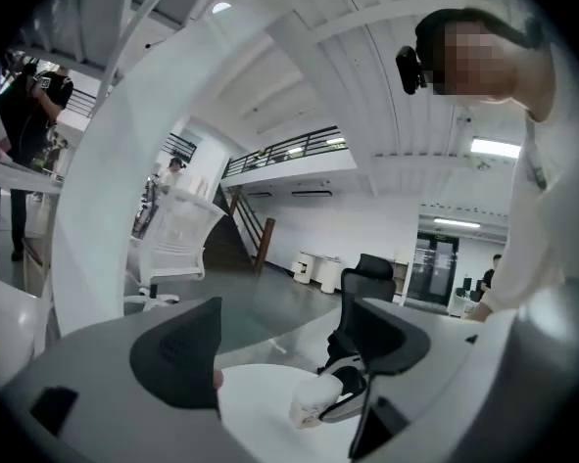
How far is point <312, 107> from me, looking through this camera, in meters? About 3.3 m
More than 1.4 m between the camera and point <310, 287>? Yes
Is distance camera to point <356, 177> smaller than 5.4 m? Yes
